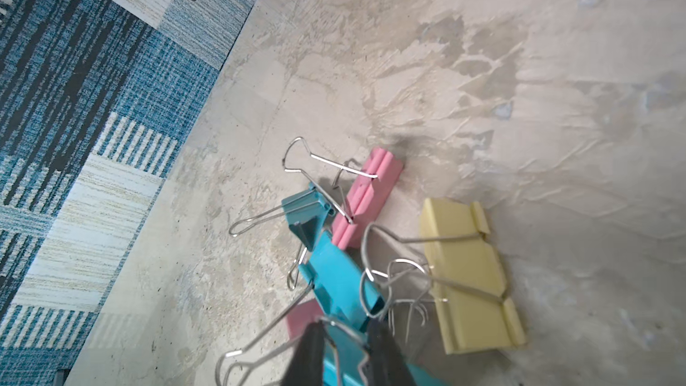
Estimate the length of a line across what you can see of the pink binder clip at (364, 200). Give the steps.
Actual size: about 5.1 cm
Edge pixels: (339, 247), (390, 152)
Size in the image = sqrt((390 - 339)^2 + (247 - 152)^2) = 108 px
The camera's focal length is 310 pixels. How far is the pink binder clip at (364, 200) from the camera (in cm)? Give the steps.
Depth = focal length * actual size / size in the image = 310 * 5.1 / 108 = 14.6 cm
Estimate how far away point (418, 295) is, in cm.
14.0
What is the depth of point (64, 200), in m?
0.487
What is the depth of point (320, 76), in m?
0.276
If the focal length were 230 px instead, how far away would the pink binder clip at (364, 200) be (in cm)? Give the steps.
Depth = focal length * actual size / size in the image = 230 * 5.1 / 108 = 10.9 cm
